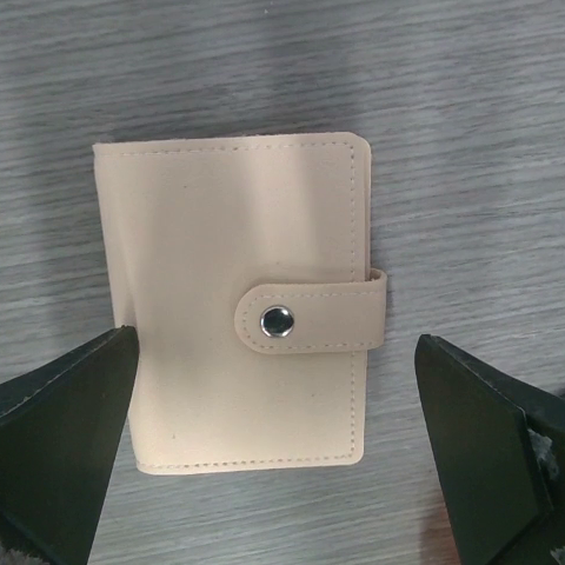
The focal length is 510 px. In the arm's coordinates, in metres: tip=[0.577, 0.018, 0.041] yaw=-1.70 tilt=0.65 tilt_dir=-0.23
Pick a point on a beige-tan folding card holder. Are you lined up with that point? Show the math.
Beige-tan folding card holder: at (248, 291)
Going straight down, the gripper lands at: (271, 341)
Gap right in the image ≈ -0.006 m
Gap up in the image ≈ 0.015 m
Image right, in the arm's axes = (cos(yaw), sin(yaw)) = (cos(-1.70), sin(-1.70)) = (-0.129, -0.992)
Image up, in the arm's axes = (-sin(yaw), cos(yaw)) = (0.992, -0.129)
Move = gap right × image right + gap up × image up = -0.006 × (-0.129, -0.992) + 0.015 × (0.992, -0.129) = (0.016, 0.004) m
Goal = tip + move = (0.577, 0.018) + (0.016, 0.004) = (0.593, 0.022) m
Length of the move = √(0.016² + 0.004²) = 0.016 m
Lined up (within 0.02 m)? 0.016 < 0.02, so yes
